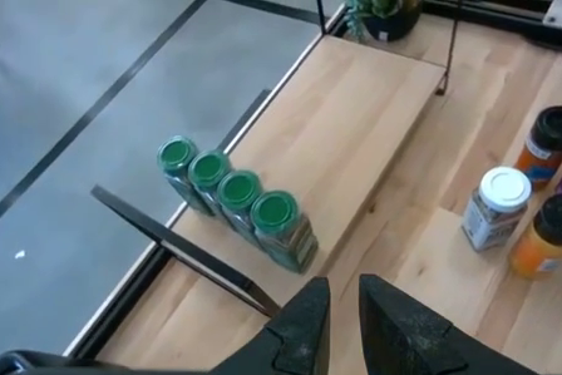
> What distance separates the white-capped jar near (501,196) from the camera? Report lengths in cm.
38.7 cm, roughly.
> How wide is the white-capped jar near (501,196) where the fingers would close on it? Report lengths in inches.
About 2.1 in.
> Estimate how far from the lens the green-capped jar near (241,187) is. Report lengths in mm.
391 mm.
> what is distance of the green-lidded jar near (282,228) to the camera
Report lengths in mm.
Estimated at 365 mm.
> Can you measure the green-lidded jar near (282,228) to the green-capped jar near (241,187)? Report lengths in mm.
Around 63 mm.
